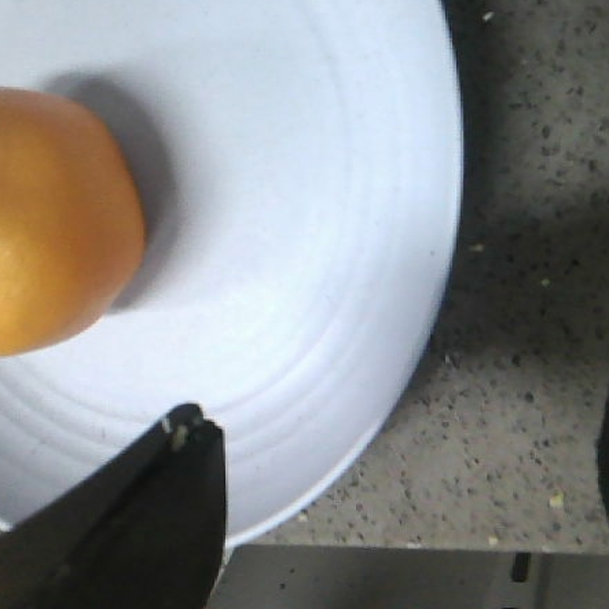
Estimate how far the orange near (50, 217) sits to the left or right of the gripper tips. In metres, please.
0.088 m to the left.
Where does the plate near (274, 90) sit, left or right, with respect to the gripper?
Confirmed: left.
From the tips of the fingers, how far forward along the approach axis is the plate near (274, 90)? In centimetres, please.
Roughly 10.5 cm ahead of the tips.
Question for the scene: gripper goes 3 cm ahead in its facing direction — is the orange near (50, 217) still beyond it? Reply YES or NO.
YES
